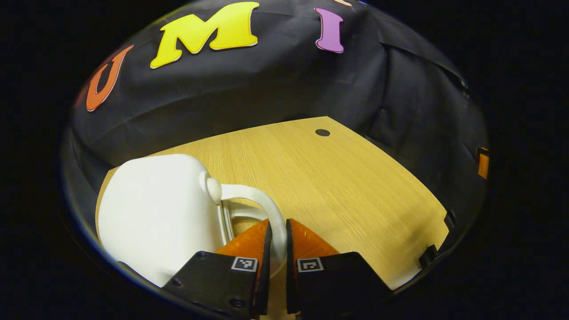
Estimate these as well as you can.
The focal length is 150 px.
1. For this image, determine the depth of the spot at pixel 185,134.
The camera is separated from the spot at pixel 185,134 by 368 millimeters.
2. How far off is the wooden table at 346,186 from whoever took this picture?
The z-distance from the camera to the wooden table at 346,186 is 286 millimeters.
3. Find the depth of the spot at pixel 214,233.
The estimated depth of the spot at pixel 214,233 from the camera is 114 millimeters.
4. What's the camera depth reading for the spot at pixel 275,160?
In camera coordinates, the spot at pixel 275,160 has a depth of 351 millimeters.
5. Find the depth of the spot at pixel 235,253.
Along the camera's viewing axis, the spot at pixel 235,253 is 75 millimeters out.
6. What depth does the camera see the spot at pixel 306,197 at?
The spot at pixel 306,197 sits 266 millimeters from the camera.
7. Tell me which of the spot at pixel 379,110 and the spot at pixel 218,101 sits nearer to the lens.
When the spot at pixel 379,110 and the spot at pixel 218,101 are compared by distance to the camera, the closer is the spot at pixel 218,101.
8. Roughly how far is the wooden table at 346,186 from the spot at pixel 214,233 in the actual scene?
In the real scene, the wooden table at 346,186 and the spot at pixel 214,233 are separated by 273 millimeters, point to point.
